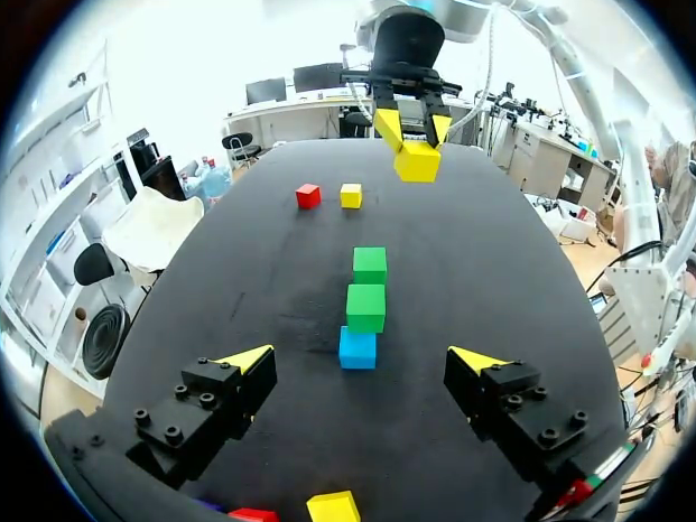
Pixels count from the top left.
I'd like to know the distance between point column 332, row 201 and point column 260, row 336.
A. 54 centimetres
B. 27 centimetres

B.

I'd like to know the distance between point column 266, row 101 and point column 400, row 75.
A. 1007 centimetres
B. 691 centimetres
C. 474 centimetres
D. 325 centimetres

D.

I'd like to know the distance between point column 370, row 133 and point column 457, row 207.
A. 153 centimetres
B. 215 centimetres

B.

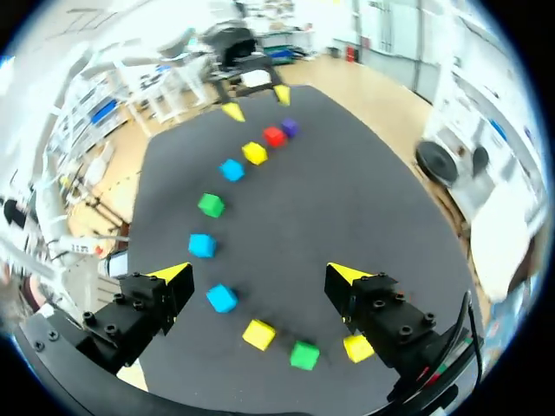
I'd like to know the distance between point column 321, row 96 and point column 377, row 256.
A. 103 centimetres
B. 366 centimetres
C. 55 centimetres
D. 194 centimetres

C.

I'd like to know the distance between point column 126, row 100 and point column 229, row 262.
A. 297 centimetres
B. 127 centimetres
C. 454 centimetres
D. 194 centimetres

C.

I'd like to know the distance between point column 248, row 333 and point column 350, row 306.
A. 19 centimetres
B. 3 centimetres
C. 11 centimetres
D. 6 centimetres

A.

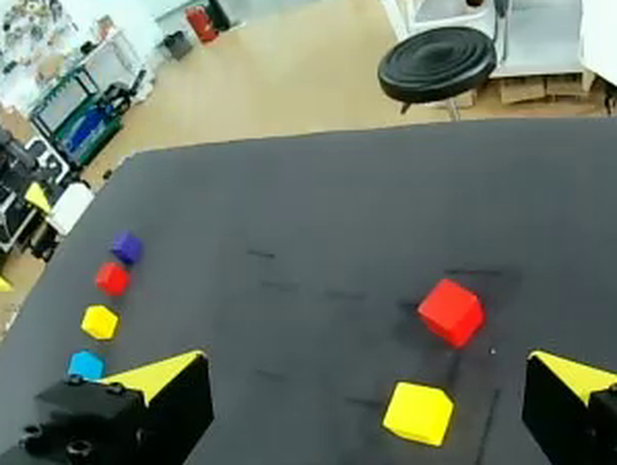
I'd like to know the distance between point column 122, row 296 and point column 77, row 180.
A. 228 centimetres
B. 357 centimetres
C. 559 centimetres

B.

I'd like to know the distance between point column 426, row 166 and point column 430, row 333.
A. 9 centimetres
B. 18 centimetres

B.

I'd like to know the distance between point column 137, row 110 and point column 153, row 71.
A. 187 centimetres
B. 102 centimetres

B.

